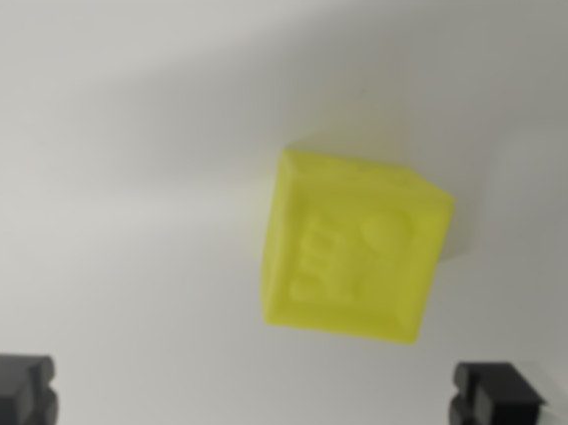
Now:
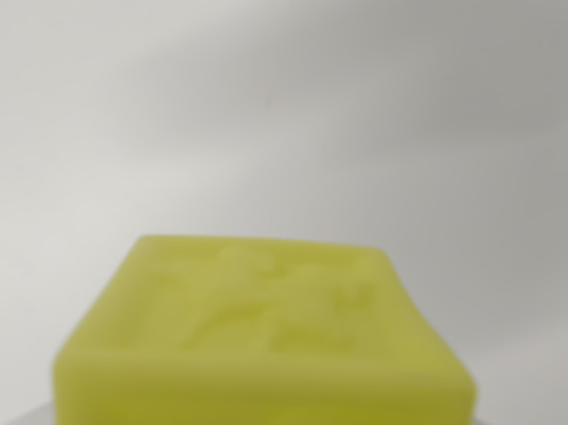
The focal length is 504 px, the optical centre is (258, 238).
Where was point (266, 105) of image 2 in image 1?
[360, 98]
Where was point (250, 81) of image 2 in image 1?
[345, 65]
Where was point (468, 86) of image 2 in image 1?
out of view
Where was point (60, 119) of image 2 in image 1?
[100, 87]
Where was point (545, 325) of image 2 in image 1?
out of view
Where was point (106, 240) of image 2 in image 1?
[138, 244]
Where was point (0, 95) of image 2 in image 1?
[26, 48]
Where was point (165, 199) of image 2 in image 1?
[218, 200]
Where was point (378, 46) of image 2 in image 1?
[512, 40]
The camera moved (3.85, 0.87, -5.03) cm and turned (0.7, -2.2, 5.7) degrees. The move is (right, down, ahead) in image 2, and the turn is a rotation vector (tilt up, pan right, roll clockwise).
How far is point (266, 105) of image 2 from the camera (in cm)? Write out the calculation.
Match in image 1: (360, 98)
Lens distortion: small
Without the rotation = (360, 98) rotated by (-0.7, 2.2, -5.7) degrees = (366, 93)
Disparity in x = 366 - 266 = 100 px
Pixels from centre = 366 - 258 = 108 px
Depth = (focal length · move right - pixels from centre · move ahead) / disparity = (504 · 3.85 - 108 · (-5.03)) / 100 = (1940.4 - (-543.24)) / 100 = 2483.64 / 100 = 24.8 cm
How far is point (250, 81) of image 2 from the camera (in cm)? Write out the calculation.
Match in image 1: (345, 65)
Lens distortion: small
Without the rotation = (345, 65) rotated by (-0.7, 2.2, -5.7) degrees = (347, 62)
Disparity in x = 347 - 250 = 97 px
Pixels from centre = 347 - 258 = 89 px
Depth = (focal length · move right - pixels from centre · move ahead) / disparity = (504 · 3.85 - 89 · (-5.03)) / 97 = (1940.4 - (-447.67)) / 97 = 2388.07 / 97 = 24.6 cm
